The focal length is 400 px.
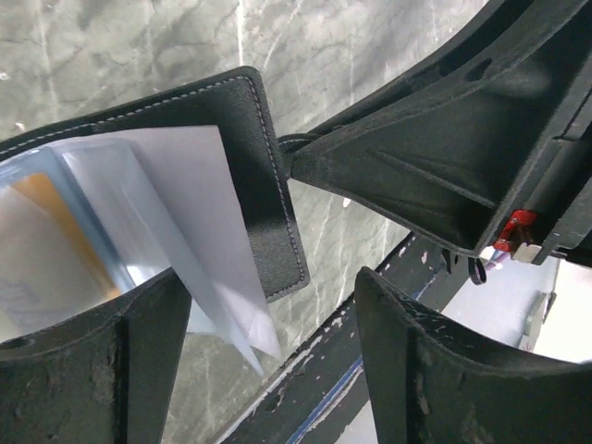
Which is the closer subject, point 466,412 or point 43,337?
point 466,412

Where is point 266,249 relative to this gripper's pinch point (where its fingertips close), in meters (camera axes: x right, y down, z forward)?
(-0.003, -0.007, 0.024)

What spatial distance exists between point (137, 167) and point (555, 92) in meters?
0.13

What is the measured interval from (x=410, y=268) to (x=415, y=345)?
0.27 metres

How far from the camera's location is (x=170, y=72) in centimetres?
15.4

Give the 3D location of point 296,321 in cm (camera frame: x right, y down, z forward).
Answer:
(0.0, 6.3, 25.3)

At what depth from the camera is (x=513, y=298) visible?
0.61 meters

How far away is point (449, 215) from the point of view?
0.507 feet

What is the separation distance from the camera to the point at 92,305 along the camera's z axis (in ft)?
0.49

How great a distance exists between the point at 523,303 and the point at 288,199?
25.34 inches

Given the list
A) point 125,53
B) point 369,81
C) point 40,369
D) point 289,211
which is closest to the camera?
point 40,369

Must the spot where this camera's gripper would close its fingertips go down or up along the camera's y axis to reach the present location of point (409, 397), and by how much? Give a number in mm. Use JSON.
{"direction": "down", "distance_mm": 18}

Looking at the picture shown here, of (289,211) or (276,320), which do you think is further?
(276,320)

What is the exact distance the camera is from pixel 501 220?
0.14m

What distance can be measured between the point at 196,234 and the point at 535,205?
11.4cm

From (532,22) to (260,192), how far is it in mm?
101

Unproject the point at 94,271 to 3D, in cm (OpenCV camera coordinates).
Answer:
(-7.6, 1.9, 14.7)

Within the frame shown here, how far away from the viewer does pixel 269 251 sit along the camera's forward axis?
17.4 cm

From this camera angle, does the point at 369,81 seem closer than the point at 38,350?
No

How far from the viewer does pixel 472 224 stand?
151 mm

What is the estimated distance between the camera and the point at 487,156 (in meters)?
0.14

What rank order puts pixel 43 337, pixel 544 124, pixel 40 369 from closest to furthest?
pixel 40 369 → pixel 43 337 → pixel 544 124

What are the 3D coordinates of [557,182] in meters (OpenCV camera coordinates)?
(0.082, -0.012, 0.125)

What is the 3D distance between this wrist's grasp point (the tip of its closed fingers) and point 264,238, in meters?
0.02

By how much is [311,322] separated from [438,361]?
0.20 meters

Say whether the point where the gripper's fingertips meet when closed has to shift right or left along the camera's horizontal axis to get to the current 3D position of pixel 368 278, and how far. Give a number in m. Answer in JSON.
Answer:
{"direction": "right", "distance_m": 0.032}

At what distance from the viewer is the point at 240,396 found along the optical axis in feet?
0.78
